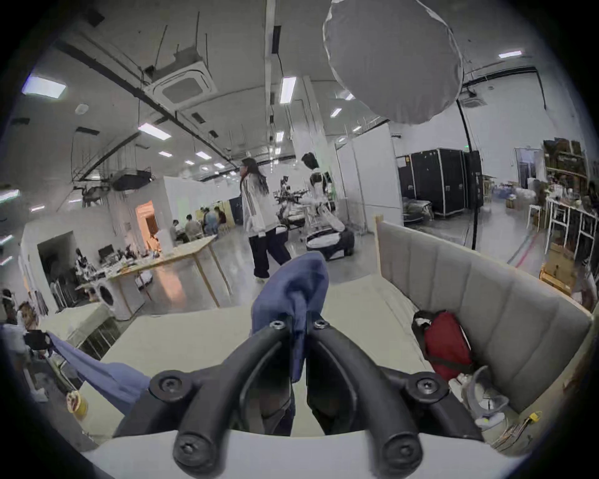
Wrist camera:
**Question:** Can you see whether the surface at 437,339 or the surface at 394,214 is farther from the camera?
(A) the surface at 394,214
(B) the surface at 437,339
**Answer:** A

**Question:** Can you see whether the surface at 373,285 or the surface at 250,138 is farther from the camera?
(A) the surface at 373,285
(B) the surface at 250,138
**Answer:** B

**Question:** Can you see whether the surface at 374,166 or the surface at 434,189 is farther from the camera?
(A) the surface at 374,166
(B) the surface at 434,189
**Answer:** B

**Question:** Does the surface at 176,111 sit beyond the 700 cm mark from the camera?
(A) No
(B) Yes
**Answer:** A

